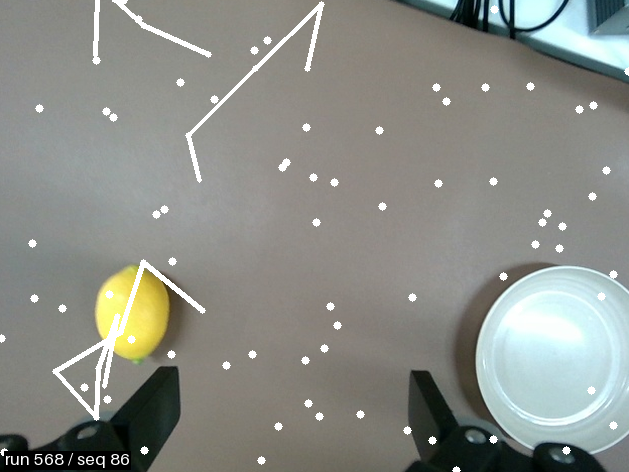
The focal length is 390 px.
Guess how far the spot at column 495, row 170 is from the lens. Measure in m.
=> Its depth is about 0.432 m.
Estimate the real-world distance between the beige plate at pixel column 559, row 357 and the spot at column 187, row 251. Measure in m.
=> It comes to 0.416 m.
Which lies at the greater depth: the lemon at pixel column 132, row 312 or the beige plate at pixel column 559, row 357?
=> The beige plate.
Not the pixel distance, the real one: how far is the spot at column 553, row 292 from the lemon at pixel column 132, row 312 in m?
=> Just about 0.431 m.
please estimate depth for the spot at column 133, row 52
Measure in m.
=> 0.421 m or so.
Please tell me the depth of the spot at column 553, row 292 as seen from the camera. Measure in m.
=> 0.417 m or so.
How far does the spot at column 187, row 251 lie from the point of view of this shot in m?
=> The camera is 0.413 m from the spot at column 187, row 251.
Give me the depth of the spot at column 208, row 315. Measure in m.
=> It's roughly 0.411 m from the lens.
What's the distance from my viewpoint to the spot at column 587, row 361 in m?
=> It's roughly 0.417 m from the lens.
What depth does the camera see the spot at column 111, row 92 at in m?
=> Depth: 0.418 m.
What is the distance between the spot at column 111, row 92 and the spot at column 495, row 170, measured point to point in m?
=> The distance is about 0.426 m.
